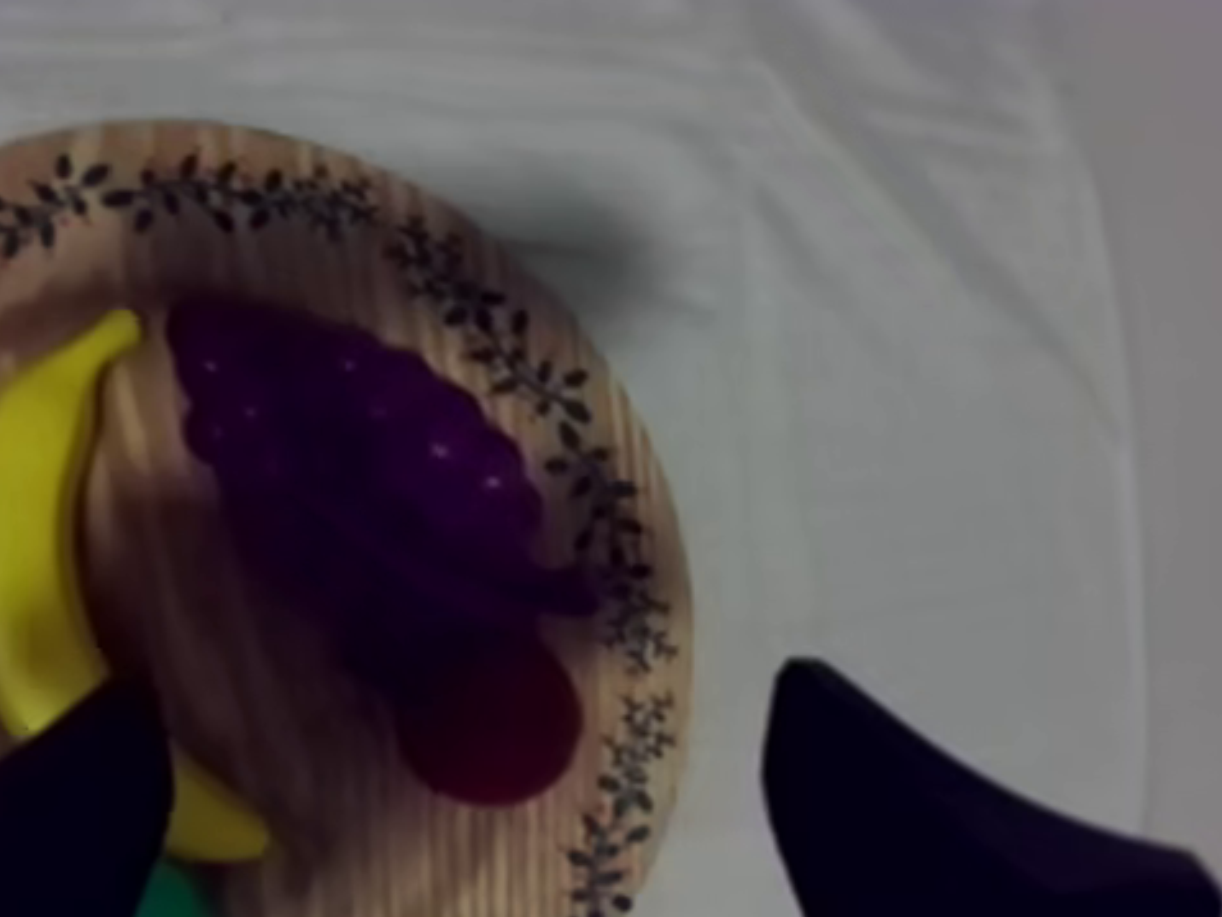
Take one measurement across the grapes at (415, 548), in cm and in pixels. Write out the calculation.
True size ≈ 14.6 cm
Endpoints: (212, 298), (574, 743)
Apparent size = √((574 - 212)² + (743 - 298)²) = 574 px
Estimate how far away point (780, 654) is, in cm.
30.3
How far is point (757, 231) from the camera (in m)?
0.307
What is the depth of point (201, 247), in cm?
25.7
